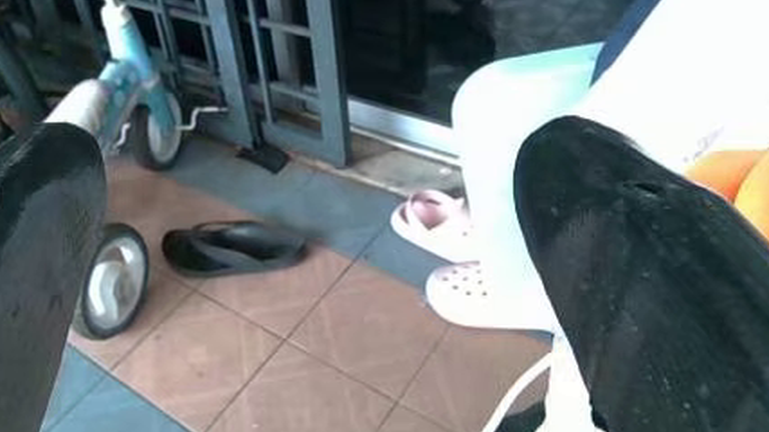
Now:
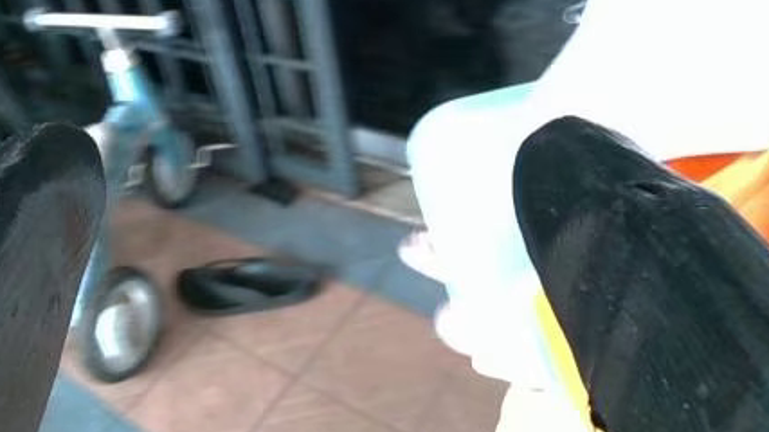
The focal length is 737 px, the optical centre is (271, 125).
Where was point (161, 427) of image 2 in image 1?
[148, 384]
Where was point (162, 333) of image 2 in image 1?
[150, 292]
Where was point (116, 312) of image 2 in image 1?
[105, 269]
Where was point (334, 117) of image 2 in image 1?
[326, 85]
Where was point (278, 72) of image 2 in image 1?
[273, 37]
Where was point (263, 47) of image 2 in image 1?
[260, 11]
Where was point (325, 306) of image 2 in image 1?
[313, 272]
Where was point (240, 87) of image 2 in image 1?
[233, 50]
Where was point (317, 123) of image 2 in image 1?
[310, 90]
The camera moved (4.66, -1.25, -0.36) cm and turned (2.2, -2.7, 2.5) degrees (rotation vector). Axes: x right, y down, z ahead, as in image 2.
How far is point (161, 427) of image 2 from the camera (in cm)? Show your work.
In image 1: (148, 384)
Lens distortion: small
With the camera's turn undone = (148, 384) rotated by (-2.2, 2.7, -2.5) degrees = (194, 419)
Parallax in x = 194 − 161 = 33 px
Pixels from centre = 194 − 271 = -77 px
Depth = (focal length × move right − pixels from centre × move ahead) ÷ parallax = (737 × 4.66 − (-77) × (-0.36)) ÷ 33 = (3434.42 − 27.72) ÷ 33 = 3406.7 ÷ 33 = 103.2 cm
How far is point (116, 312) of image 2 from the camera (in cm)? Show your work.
In image 1: (105, 269)
Lens distortion: small
With the camera's turn undone = (105, 269) rotated by (-2.2, 2.7, -2.5) degrees = (147, 304)
Parallax in x = 147 − 116 = 31 px
Pixels from centre = 147 − 271 = -124 px
Depth = (focal length × move right − pixels from centre × move ahead) ÷ parallax = (737 × 4.66 − (-124) × (-0.36)) ÷ 31 = (3434.42 − 44.64) ÷ 31 = 3389.78 ÷ 31 = 109.3 cm
